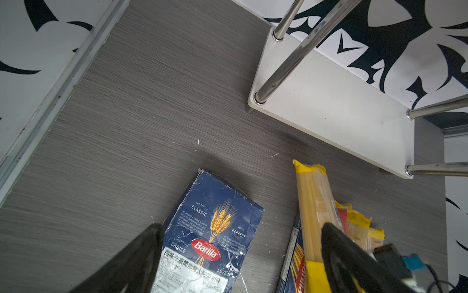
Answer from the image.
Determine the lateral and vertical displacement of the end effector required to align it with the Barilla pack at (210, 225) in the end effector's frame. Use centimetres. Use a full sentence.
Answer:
The sideways and vertical offset from the gripper's axis to the Barilla pack at (210, 225) is 4.5 centimetres to the left and 14.4 centimetres down.
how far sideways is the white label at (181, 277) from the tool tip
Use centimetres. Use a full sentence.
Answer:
I need to move sideways to line up with the white label at (181, 277), and the move is 8.4 centimetres to the left.
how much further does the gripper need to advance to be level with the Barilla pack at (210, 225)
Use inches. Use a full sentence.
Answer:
For the fingertips to be even with the Barilla pack at (210, 225), the arm must advance 4.5 inches.
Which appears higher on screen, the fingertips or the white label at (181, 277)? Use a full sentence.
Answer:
In the photo, the fingertips appear higher than the white label at (181, 277).
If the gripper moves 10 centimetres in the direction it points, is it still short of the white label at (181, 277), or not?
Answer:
nope
